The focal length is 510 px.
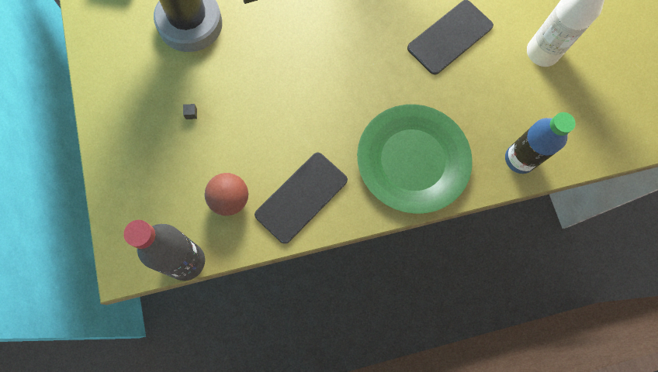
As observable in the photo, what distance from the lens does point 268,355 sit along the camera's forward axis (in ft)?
4.832

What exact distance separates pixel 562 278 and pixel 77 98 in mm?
1400

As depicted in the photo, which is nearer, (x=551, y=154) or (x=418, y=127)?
(x=551, y=154)

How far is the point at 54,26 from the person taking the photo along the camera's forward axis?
1.332 metres

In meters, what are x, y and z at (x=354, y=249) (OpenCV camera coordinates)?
(0.079, 0.195, 1.566)

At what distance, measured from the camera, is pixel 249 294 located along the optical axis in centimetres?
151.8

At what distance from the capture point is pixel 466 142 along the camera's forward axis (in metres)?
0.848

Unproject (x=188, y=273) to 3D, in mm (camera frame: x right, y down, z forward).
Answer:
(-202, 125, 737)

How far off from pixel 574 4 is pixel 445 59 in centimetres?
21.4

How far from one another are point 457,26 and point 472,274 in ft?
2.861

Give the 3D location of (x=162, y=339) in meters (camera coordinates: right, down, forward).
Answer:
(-0.477, 0.442, 1.474)

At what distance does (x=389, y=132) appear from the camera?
85.8cm

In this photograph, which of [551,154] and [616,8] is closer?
[551,154]

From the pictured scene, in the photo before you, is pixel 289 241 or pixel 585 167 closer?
pixel 289 241

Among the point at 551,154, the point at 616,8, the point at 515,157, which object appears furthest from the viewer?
the point at 616,8

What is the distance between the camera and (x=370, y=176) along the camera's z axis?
0.828m

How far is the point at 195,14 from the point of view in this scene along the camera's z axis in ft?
2.760

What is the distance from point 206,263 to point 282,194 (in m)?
0.159

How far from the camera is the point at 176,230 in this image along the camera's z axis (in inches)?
26.08

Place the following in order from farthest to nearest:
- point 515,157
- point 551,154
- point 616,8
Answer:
point 616,8
point 515,157
point 551,154

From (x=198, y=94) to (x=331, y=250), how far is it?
0.809 meters

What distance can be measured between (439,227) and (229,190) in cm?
97.6

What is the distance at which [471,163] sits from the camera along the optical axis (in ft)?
2.747
